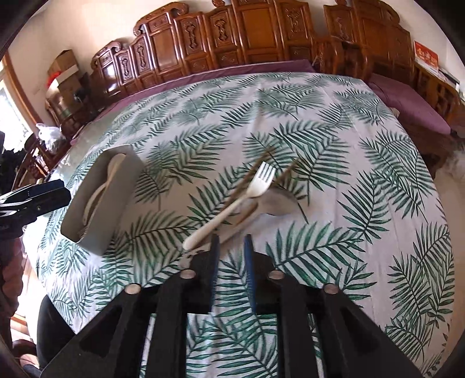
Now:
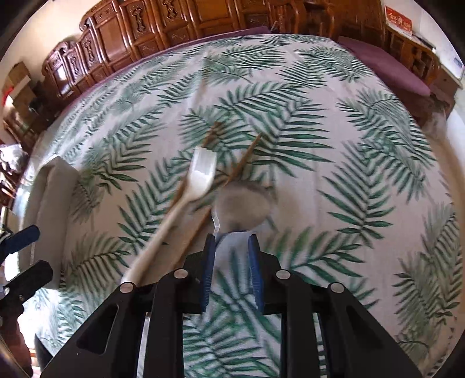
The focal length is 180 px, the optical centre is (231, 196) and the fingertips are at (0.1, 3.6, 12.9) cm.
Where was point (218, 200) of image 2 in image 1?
[262, 199]
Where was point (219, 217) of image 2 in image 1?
[261, 209]
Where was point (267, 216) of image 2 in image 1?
[302, 212]
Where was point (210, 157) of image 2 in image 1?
[270, 171]
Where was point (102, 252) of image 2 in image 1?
[167, 226]
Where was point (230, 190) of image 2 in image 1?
[271, 193]
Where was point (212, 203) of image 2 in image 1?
[258, 200]
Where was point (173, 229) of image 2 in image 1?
[236, 214]
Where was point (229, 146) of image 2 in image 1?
[280, 165]
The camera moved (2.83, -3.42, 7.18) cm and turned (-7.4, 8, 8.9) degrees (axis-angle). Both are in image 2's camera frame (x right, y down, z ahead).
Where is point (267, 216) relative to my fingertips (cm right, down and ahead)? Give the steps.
Match in image 1: (302, 212)
Lens distortion: small
Without the rotation = (302, 212) rotated by (7.4, -8, -8.9) degrees = (274, 180)
Disparity in y = 180 − 216 = -36 px
Pixels from centre = 180 − 196 = -16 px
Depth = (focal length × move down − pixels from centre × move ahead) / disparity = (180 × (-3.42) − (-16) × 7.18) / (-36) = (-615.6 − (-114.88)) / (-36) = -500.72 / (-36) = 13.9 cm
Right of the camera = (x − centre x) × depth / focal length = (267 − 231) × 13.9 / 180 = 2.8 cm
Down from the camera = (y − centre y) × depth / focal length = (216 − 196) × 13.9 / 180 = 1.5 cm
From the fingertips = (right, down, depth) − fingertips = (2.8, 1.5, 13.9) − (0.1, 3.6, 12.9) = (2.7, -2.1, 1.0) cm
Between the fingers? maybe
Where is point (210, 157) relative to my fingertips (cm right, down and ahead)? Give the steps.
Match in image 1: (270, 171)
Lens distortion: small
Without the rotation = (270, 171) rotated by (7.4, -8, -8.9) degrees = (239, 144)
Disparity in x = 239 − 210 = 29 px
Pixels from centre = 239 − 231 = 8 px
Depth = (focal length × move right − pixels from centre × move ahead) / disparity = (180 × 2.83 − 8 × 7.18) / 29 = (509.4 − 57.44) / 29 = 451.96 / 29 = 15.6 cm
Right of the camera = (x − centre x) × depth / focal length = (210 − 231) × 15.6 / 180 = -1.8 cm
Down from the camera = (y − centre y) × depth / focal length = (157 − 196) × 15.6 / 180 = -3.4 cm
From the fingertips = (right, down, depth) − fingertips = (-1.8, -3.4, 15.6) − (0.1, 3.6, 12.9) = (-1.9, -7.0, 2.7) cm
Between the fingers? no
